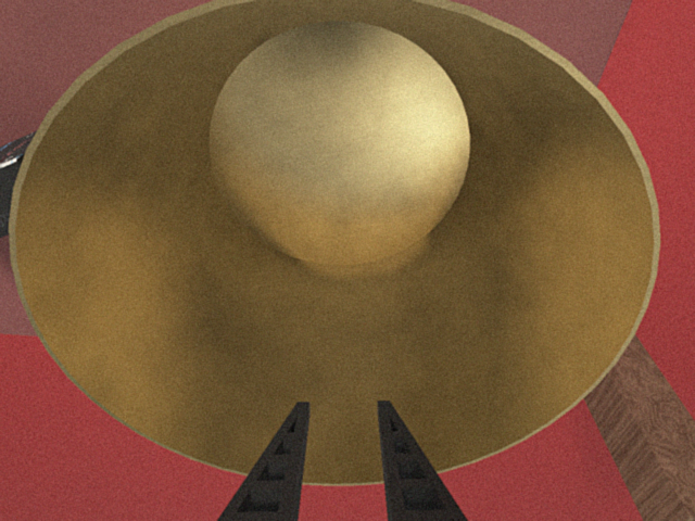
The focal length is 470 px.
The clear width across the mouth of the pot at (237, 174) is 23.4 centimetres.
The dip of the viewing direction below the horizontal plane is 53 degrees.
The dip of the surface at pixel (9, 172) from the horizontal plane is 0 degrees.
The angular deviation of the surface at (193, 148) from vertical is 14 degrees.
